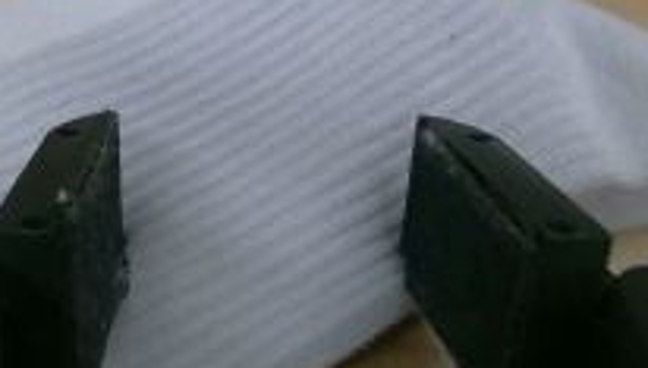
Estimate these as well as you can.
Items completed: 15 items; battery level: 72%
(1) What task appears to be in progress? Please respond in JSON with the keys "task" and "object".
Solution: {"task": "apparently positioning an open gripper to grasp fabric", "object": "pale ribbed fabric item"}
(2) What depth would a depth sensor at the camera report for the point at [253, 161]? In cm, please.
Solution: 9.5 centimetres
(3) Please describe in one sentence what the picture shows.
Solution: Two black gripper jaws are held open over a pale, ribbed piece of fabric lying on a light brown surface.
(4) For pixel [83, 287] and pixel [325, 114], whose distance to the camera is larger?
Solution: Pixel [325, 114]
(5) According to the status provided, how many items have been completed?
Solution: 15 items
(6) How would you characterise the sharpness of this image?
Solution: Somewhat soft and blurry
